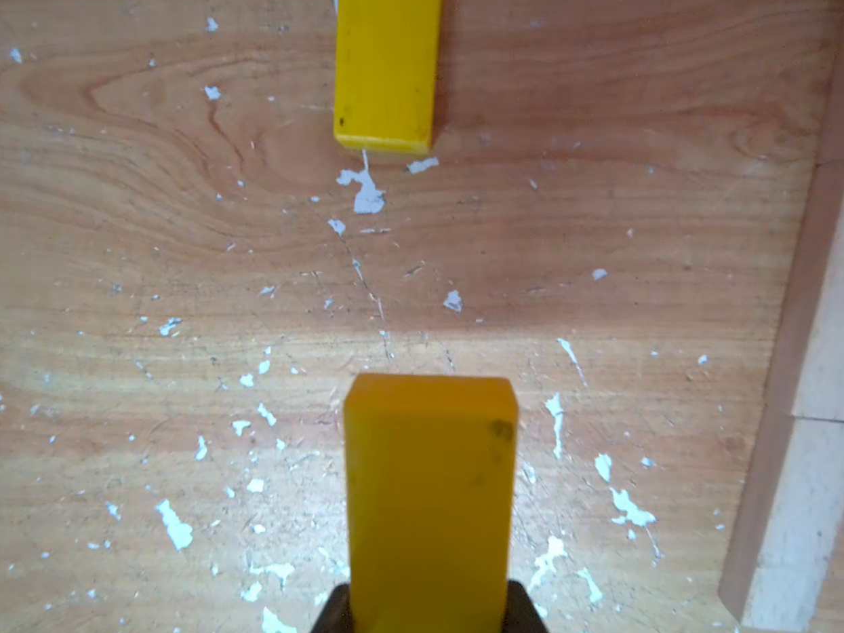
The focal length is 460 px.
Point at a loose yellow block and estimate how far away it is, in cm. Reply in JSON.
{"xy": [388, 49], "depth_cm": 13.1}
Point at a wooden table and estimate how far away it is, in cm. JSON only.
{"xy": [5, 303], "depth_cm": 16.3}
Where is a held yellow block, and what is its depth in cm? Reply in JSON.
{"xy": [430, 515], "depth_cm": 7.6}
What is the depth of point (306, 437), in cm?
17.0
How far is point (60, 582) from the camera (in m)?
0.19
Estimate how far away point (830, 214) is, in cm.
14.0
